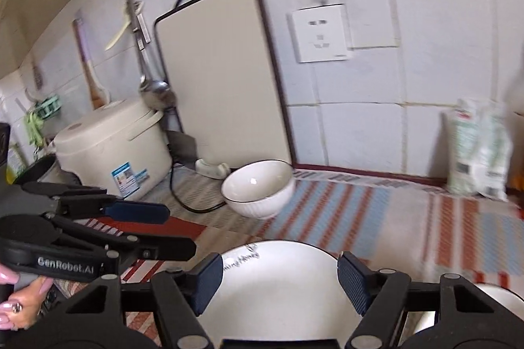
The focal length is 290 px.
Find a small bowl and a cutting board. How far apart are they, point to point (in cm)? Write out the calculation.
Small bowl: pixel (259, 189), depth ≈ 50.4 cm
Cutting board: pixel (214, 41), depth ≈ 47.9 cm
Gap in the image plane ≈ 28.5 cm
Depth gap = 50.4 − 47.9 = 2.5 cm
Total distance = √(gap in the image plane² + depth gap²) = √(28.5² + 2.5²) = 28.6 cm
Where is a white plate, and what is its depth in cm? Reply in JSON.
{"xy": [279, 290], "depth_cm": 33.9}
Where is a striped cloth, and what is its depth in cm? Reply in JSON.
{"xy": [422, 232], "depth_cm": 37.2}
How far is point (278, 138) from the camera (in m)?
0.525
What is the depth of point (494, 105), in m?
0.345
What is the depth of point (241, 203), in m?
0.423
